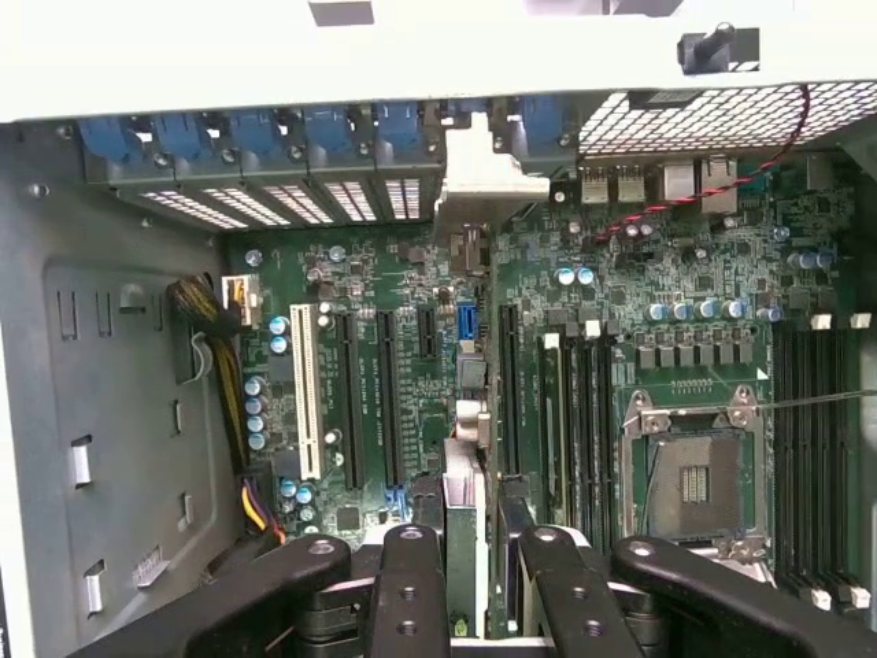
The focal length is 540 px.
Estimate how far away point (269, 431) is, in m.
0.27
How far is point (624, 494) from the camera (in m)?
0.28
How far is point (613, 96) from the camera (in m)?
0.17
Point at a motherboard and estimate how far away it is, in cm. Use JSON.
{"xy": [644, 274], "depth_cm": 27.6}
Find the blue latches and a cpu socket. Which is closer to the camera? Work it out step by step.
Blue latches: at (261, 137), depth ≈ 15.1 cm
Cpu socket: at (692, 473), depth ≈ 28.0 cm
Compare the depths: 15.1 < 28.0
Closer: blue latches
